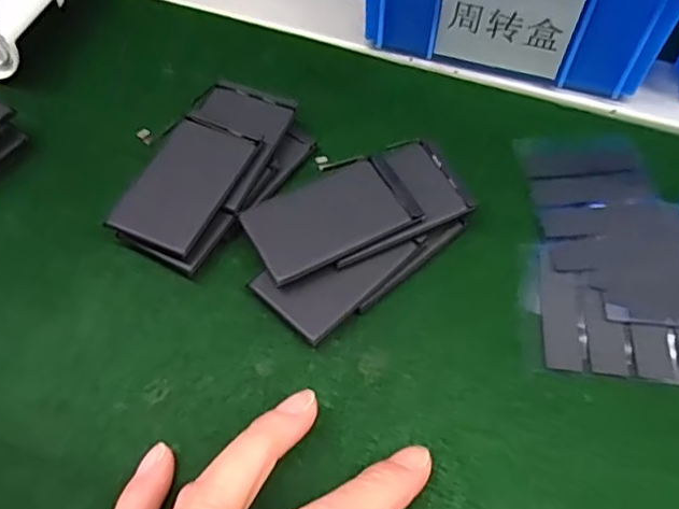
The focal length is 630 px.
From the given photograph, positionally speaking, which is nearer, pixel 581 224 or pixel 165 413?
pixel 165 413

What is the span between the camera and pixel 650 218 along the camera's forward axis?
0.239 meters

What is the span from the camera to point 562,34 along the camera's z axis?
0.256 meters

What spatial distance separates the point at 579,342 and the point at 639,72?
12.2 centimetres

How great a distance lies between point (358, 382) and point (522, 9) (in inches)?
6.37

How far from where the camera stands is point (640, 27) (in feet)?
0.796

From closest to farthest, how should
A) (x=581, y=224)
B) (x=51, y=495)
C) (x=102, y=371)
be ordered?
(x=51, y=495), (x=102, y=371), (x=581, y=224)

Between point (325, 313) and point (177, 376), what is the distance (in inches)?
2.06

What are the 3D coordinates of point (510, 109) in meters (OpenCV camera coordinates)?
(0.075, -0.063, 0.276)

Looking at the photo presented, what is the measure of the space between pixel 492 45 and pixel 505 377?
0.144 meters

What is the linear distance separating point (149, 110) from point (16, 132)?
53 millimetres

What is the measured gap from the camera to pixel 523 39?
0.264 meters

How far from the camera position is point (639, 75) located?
10.33 inches

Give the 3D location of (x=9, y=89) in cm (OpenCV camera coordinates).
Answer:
(-14.5, -7.2, 27.9)

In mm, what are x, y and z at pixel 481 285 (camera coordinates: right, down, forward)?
(51, 11, 225)

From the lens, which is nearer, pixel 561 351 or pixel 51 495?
pixel 51 495

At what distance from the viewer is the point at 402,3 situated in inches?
10.37

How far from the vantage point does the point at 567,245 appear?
0.764ft

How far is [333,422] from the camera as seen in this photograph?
7.88 inches

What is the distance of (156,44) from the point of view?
0.954ft

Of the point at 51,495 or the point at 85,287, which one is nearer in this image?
the point at 51,495

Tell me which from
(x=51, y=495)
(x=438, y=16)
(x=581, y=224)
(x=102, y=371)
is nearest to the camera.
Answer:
(x=51, y=495)

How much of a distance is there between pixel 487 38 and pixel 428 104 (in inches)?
1.43
